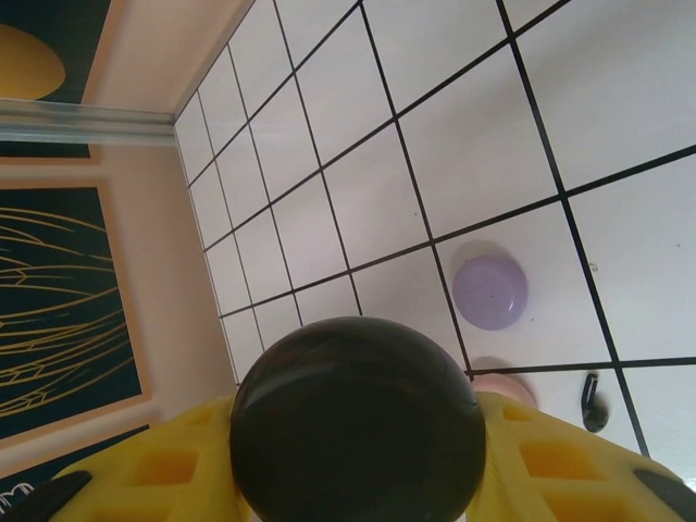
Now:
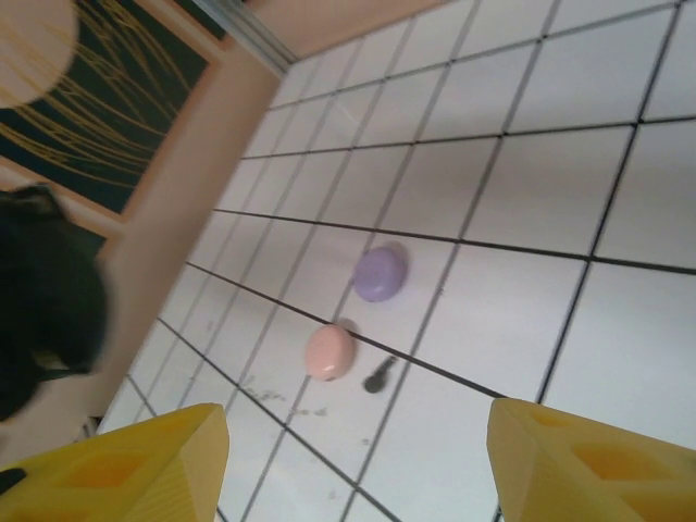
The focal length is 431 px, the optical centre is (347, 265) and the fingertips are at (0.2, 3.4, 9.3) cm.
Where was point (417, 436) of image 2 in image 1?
out of view
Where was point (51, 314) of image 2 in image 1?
out of view
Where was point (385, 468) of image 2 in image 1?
out of view
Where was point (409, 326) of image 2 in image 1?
[581, 328]
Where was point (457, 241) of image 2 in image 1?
[561, 197]
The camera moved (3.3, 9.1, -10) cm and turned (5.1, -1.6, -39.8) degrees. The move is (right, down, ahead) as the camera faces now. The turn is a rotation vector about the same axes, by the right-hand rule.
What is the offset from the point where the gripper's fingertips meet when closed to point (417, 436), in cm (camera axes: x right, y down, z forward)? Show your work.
Match in image 1: out of view, so can't triangulate
Depth ≈ 29.4 cm
Right of the camera = (x - centre x) * depth / focal length = (417 - 347) * 29.4 / 431 = 4.8 cm
Down from the camera = (y - centre y) * depth / focal length = (436 - 265) * 29.4 / 431 = 11.7 cm
From the fingertips = (right, down, depth) - fingertips = (4.8, 11.7, 29.4) - (0.2, 3.4, 9.3) = (4.6, 8.3, 20.1) cm
If I closed now, would that point be between the fingertips? no
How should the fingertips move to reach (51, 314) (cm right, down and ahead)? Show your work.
Match in image 1: out of view, so can't triangulate
Depth ≈ 9.1 cm
Right of the camera = (x - centre x) * depth / focal length = (51 - 347) * 9.1 / 431 = -6.2 cm
Down from the camera = (y - centre y) * depth / focal length = (314 - 265) * 9.1 / 431 = 1.0 cm
From the fingertips = (right, down, depth) - fingertips = (-6.2, 1.0, 9.1) - (0.2, 3.4, 9.3) = (-6.4, -2.4, -0.2) cm
If I closed now, would that point be between the fingertips? no
